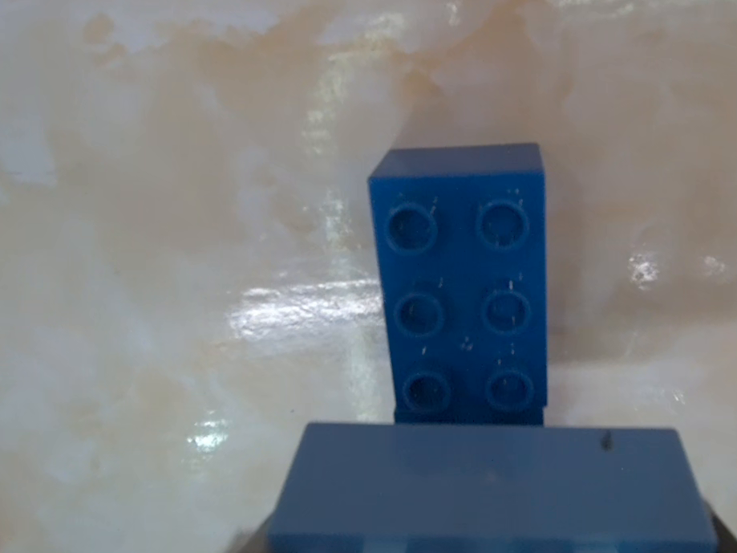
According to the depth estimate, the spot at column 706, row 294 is 11.1 cm from the camera.
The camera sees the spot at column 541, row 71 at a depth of 10.1 cm.
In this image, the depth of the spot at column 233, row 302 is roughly 13.8 cm.
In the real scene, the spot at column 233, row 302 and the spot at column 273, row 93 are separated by 4.8 cm, point to point.
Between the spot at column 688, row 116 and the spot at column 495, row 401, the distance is 6.6 cm.
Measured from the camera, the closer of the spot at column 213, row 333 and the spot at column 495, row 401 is the spot at column 495, row 401.
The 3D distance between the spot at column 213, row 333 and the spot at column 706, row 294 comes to 11.7 cm.
